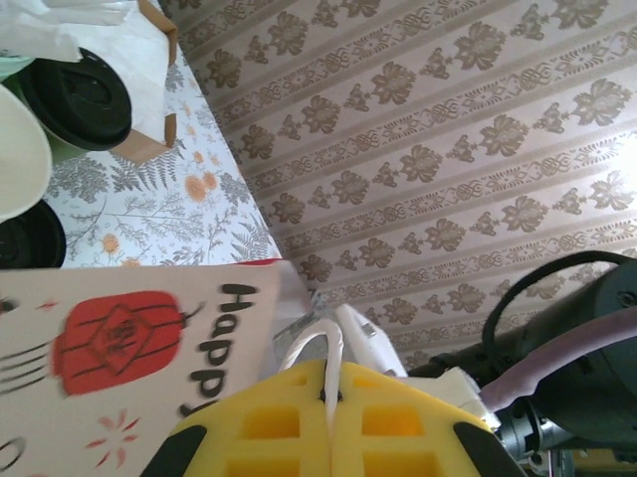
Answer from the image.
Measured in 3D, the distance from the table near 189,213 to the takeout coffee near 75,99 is 26.7 centimeters.
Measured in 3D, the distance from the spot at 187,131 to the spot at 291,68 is 21.2 centimeters.
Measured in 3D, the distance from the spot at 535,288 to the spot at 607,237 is 14.4 centimeters.
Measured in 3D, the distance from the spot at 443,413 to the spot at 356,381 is 2.0 centimeters.
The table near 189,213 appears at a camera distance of 55.2 centimeters.
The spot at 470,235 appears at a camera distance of 70.0 centimeters.
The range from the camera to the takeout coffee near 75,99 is 29.4 centimeters.
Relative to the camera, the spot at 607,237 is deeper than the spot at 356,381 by 55.7 centimeters.
